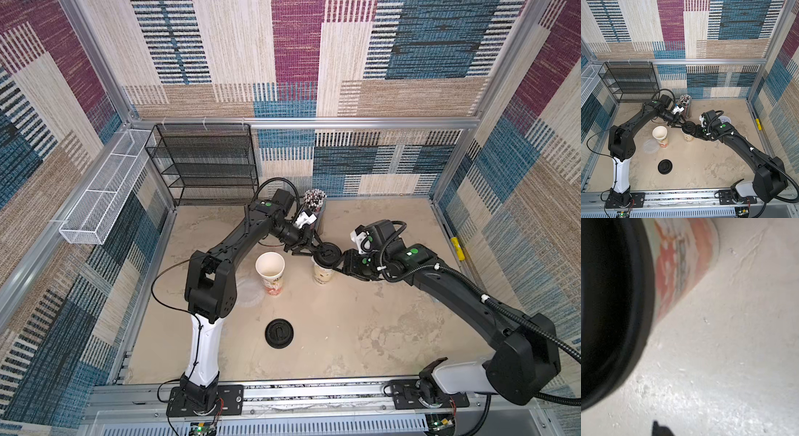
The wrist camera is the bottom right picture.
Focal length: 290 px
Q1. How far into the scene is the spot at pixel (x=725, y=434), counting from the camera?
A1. 26.8 cm from the camera.

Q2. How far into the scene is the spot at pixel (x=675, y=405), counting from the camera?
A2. 27.7 cm from the camera.

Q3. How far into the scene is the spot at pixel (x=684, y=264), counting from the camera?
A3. 13.5 cm from the camera.

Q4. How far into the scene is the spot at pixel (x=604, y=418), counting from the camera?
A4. 30.6 cm from the camera.

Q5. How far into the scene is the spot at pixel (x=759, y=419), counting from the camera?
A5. 25.7 cm from the camera.

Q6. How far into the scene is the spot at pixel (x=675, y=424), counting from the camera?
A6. 28.0 cm from the camera.

